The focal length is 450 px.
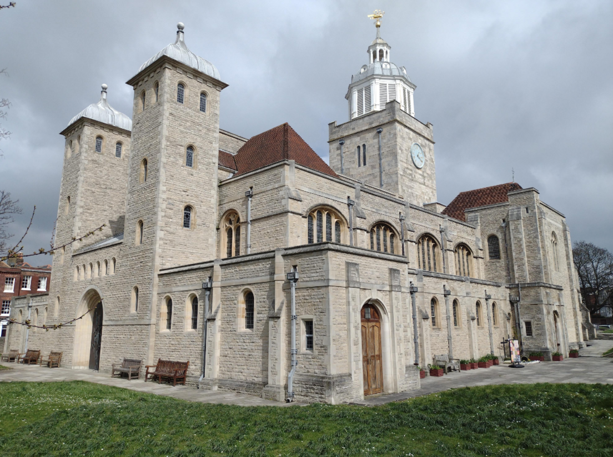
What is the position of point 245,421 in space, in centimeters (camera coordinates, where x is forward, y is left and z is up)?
(1077, 145, -459)

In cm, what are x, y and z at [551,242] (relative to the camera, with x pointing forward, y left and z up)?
(3712, -2014, -119)

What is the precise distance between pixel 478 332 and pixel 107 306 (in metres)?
21.7

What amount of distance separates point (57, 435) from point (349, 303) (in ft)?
29.5

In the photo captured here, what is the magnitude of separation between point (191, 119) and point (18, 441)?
1800 cm

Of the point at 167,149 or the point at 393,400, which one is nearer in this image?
the point at 393,400

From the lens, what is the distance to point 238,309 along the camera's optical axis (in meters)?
17.5

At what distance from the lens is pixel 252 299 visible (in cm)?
1748

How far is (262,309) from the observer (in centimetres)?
1669

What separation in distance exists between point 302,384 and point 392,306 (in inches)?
184

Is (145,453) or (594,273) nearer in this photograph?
(145,453)

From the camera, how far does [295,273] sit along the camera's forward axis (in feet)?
50.8

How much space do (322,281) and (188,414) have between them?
5856mm

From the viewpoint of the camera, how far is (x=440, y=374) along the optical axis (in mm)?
21797

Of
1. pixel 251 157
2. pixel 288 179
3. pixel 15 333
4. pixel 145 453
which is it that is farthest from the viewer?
pixel 15 333

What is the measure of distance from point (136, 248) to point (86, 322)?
7114 millimetres

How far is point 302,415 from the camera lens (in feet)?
37.5

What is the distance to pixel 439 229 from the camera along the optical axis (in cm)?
3231

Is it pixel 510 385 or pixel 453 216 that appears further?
pixel 453 216

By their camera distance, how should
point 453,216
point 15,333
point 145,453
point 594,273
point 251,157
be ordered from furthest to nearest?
point 594,273, point 453,216, point 15,333, point 251,157, point 145,453

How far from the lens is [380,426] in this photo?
1029 cm

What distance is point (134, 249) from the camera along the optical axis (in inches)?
896

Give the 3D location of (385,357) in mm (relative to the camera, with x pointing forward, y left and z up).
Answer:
(16875, -2954, -4810)
